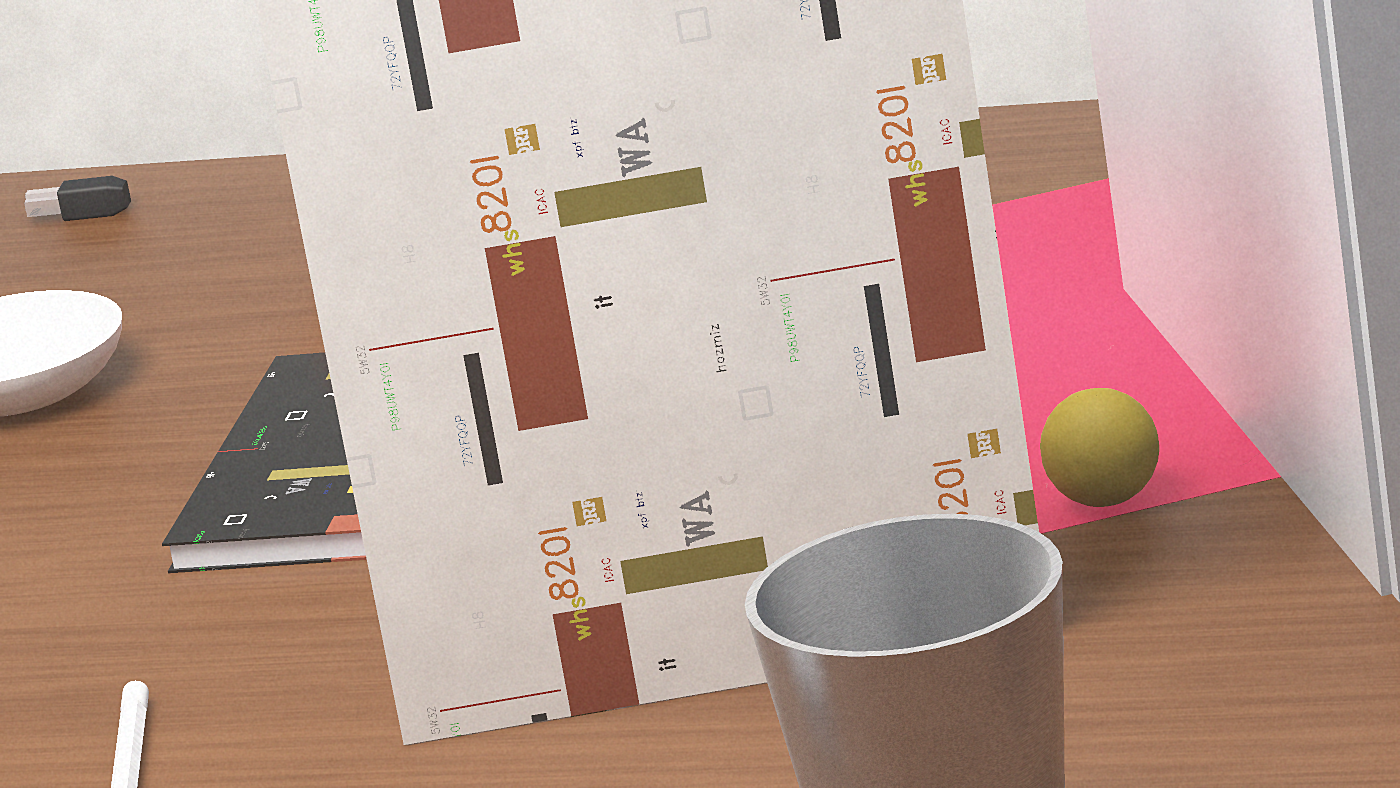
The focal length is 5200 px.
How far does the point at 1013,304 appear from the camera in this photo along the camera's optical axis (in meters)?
1.92

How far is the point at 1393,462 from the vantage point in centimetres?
162.3

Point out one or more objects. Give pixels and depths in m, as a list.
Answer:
- ball (1099, 447): 1.718 m

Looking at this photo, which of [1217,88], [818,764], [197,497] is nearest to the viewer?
[818,764]

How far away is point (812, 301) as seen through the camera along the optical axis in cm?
161.0

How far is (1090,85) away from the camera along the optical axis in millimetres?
2379

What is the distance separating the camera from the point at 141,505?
6.143 feet

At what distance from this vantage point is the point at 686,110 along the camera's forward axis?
1583mm

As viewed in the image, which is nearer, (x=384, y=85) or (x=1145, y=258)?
(x=384, y=85)

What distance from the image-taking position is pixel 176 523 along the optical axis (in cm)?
182.2

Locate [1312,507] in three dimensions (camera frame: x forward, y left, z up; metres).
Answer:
(1.709, -0.201, -0.037)

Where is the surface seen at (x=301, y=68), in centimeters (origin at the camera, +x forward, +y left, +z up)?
(156.9, 12.0, 9.8)

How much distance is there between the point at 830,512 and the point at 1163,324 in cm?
26.6

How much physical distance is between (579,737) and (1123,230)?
35.7cm

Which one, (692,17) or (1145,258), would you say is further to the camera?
(1145,258)

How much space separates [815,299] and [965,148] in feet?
0.22

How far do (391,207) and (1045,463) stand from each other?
0.27m

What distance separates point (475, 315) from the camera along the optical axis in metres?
1.60
